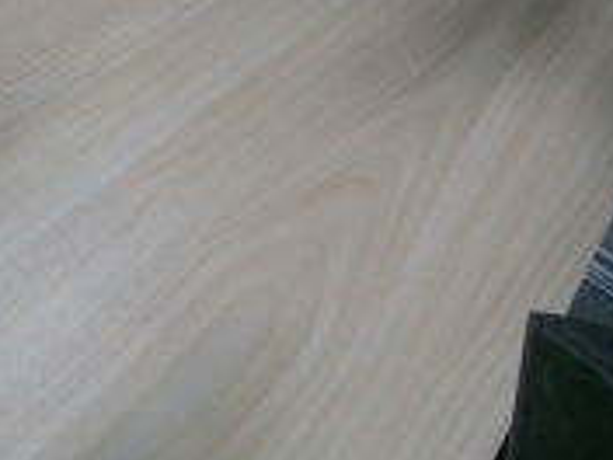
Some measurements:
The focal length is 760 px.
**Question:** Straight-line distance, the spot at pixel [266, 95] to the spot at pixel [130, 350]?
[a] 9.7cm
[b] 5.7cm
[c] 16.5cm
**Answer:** a

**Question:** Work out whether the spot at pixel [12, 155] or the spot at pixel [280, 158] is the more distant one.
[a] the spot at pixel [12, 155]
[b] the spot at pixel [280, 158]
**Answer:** b

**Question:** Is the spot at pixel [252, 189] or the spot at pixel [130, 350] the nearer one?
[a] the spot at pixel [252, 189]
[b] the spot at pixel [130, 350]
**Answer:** b

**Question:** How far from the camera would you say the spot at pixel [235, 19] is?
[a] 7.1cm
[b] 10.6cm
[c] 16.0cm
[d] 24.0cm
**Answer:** d

